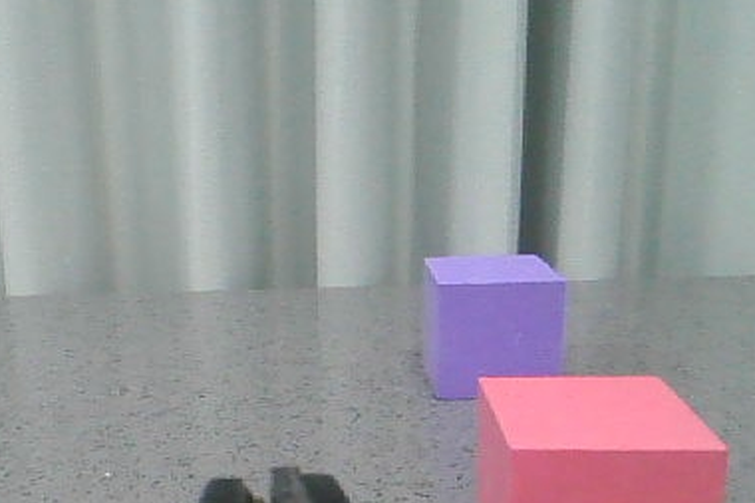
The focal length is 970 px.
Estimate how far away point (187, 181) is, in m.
0.70
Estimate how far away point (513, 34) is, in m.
0.67
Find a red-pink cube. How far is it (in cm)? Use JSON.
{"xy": [603, 482], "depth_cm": 27.7}
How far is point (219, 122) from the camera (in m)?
0.69
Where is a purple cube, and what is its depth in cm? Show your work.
Pixel: (491, 309)
Edges: (426, 327), (563, 327)
Apparent span = 563 - 426 = 137 px
Real span ≈ 6.6 cm
Depth = focal length * real span / apparent span = 970 * 6.6 / 137 = 46.7 cm
